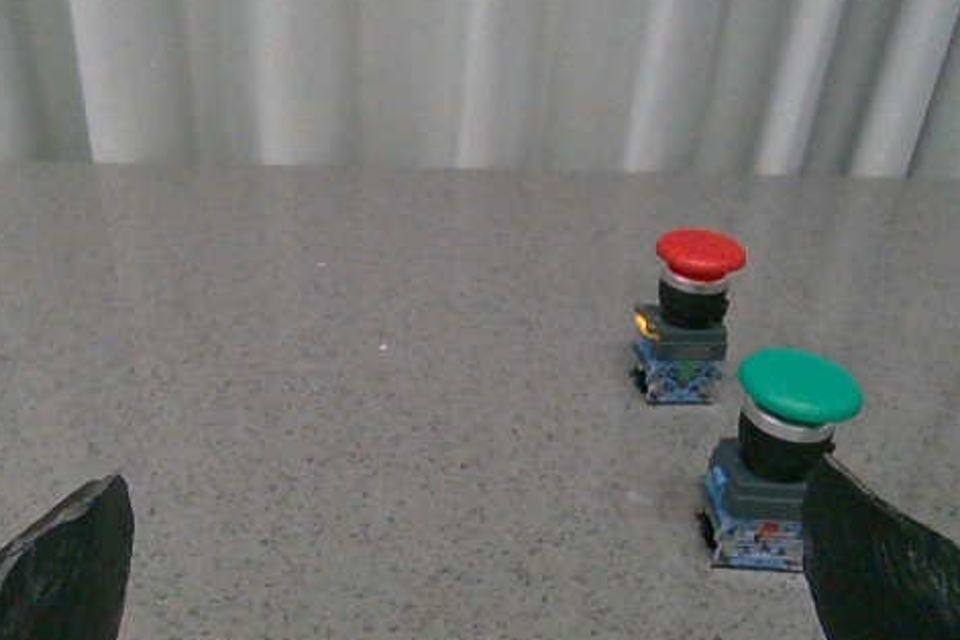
I want to know how far the green button at pixel (x=793, y=384) is from the camera. (Unit: centimetres)
26.1 centimeters, roughly.
Left of the end effector or right of it, where's the green button at pixel (x=793, y=384)?
Should be right.
